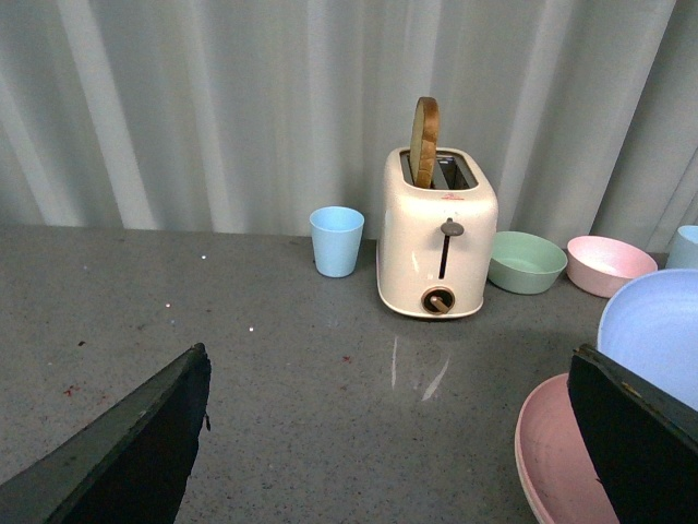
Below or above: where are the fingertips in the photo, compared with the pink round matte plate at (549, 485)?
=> above
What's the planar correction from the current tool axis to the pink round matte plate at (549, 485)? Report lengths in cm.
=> 16.1 right / 27.3 down
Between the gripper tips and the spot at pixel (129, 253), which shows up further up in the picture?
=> the spot at pixel (129, 253)
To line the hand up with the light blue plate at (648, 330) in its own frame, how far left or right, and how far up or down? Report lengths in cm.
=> 23.2 right / 14.7 down
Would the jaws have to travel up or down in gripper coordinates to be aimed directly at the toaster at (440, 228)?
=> down
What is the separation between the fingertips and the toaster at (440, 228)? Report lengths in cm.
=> 39.9
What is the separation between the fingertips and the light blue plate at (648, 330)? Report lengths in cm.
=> 33.8
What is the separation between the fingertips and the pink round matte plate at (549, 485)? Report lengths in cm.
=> 34.9
